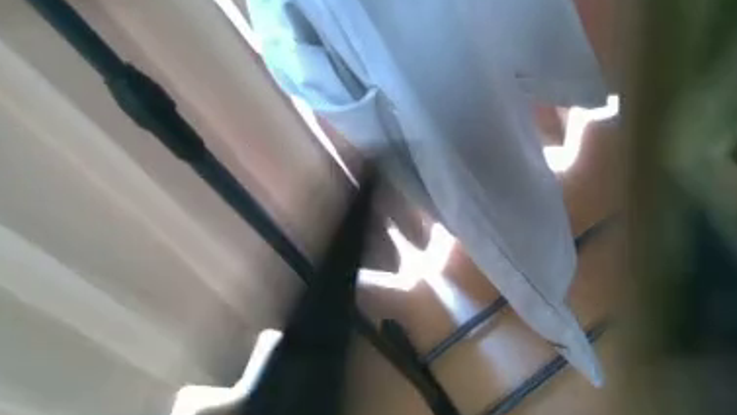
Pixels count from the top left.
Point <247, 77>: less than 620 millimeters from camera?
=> no
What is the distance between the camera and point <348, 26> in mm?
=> 378 millimeters
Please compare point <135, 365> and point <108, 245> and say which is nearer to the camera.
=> point <108, 245>
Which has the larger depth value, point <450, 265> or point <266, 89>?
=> point <450, 265>
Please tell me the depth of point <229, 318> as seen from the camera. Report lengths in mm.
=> 1111 millimeters
